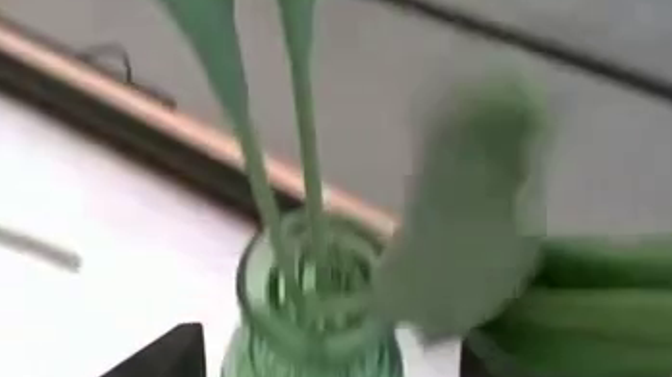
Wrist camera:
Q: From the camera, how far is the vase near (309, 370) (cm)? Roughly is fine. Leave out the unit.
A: 21
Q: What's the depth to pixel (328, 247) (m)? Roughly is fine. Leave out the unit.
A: 0.19
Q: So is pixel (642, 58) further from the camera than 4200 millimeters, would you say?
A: no
